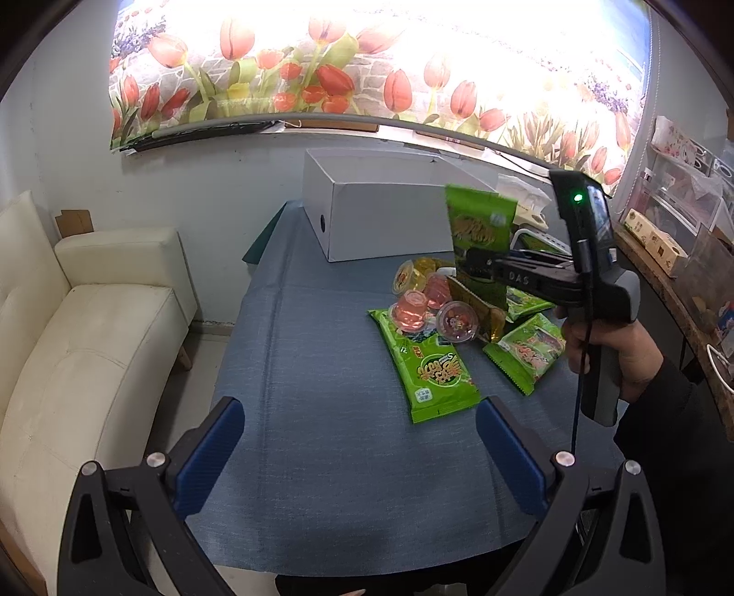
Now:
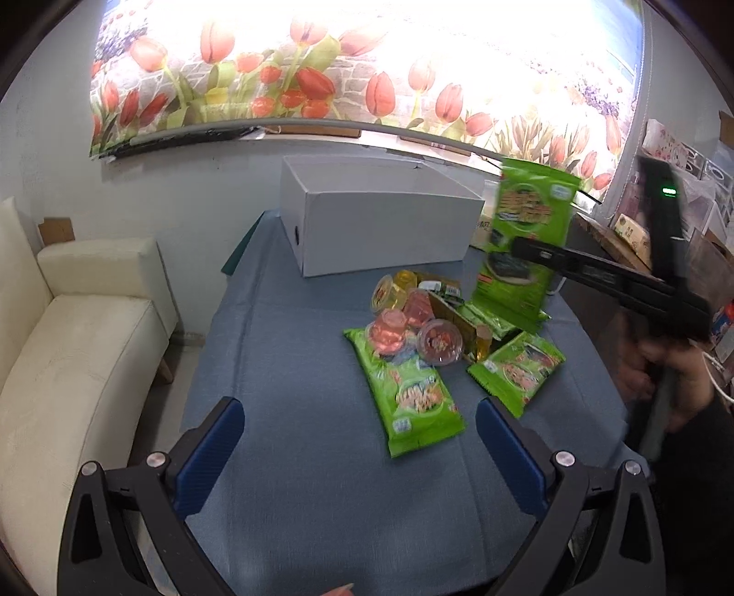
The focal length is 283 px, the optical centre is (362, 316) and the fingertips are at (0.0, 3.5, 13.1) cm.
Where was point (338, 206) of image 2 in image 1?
[363, 196]
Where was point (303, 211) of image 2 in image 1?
[329, 201]
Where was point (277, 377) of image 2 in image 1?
[306, 353]
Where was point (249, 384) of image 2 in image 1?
[280, 360]
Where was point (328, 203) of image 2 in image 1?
[353, 194]
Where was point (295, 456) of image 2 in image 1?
[324, 425]
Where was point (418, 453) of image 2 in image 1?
[438, 421]
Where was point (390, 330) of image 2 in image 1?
[412, 310]
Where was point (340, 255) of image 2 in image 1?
[364, 242]
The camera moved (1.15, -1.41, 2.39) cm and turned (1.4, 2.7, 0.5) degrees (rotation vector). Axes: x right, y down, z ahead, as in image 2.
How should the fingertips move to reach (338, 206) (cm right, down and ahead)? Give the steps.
Same point in image 1: (363, 196)
Lens distortion: small
Without the rotation = (363, 196) rotated by (-1.4, -2.7, -0.5) degrees = (349, 204)
Disparity in x = 349 - 338 = 11 px
Pixels from centre = 349 - 362 = -13 px
Depth = (focal length * move right - pixels from centre * move ahead) / disparity = (283 * 1.15 - (-13) * 2.39) / 11 = (325.45 - (-31.07)) / 11 = 356.52 / 11 = 32.4 cm
Right of the camera: about -2.9 cm
Down from the camera: about -13.4 cm
From the fingertips = (right, down, depth) - fingertips = (-2.9, -13.4, 32.4) - (0.0, 3.5, 13.1) = (-2.9, -16.9, 19.3) cm
If I closed now, would that point be between the fingertips? no
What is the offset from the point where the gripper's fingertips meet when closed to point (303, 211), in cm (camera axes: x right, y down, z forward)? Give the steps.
Same point in image 1: (329, 201)
Lens distortion: too large to triangulate
Depth by eye: about 31.1 cm
Right of the camera: about -7.0 cm
Down from the camera: about -12.4 cm
From the fingertips = (right, down, depth) - fingertips = (-7.0, -12.4, 31.1) - (0.0, 3.5, 13.1) = (-7.0, -15.9, 18.0) cm
If I closed now, would that point be between the fingertips? no
